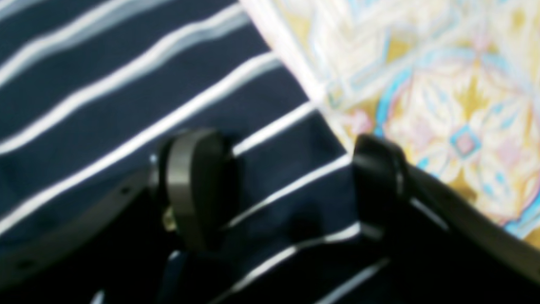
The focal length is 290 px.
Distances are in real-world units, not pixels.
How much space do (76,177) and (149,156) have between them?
0.027 metres

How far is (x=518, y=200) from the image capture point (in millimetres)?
124

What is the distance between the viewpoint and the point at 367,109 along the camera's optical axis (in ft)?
0.408

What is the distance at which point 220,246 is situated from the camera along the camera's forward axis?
0.370ft

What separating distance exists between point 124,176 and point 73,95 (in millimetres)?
37

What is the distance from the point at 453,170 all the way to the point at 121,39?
0.490 ft

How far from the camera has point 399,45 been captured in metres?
0.130

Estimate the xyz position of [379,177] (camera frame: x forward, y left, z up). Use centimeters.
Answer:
(8.7, -3.4, -0.8)

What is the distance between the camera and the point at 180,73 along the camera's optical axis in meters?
0.119

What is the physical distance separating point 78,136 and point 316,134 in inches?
3.66

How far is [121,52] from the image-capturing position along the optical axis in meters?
0.119

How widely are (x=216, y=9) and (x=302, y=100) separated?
5.2 cm

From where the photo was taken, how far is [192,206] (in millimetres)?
80

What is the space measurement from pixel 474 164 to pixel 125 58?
0.506 feet

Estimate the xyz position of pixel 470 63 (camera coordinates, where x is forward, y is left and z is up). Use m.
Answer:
(0.131, -0.093, 0.041)

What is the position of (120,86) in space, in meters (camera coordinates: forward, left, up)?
(0.117, 0.059, 0.026)

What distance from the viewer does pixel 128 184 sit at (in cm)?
8.3

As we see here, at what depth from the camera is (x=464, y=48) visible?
13.2cm
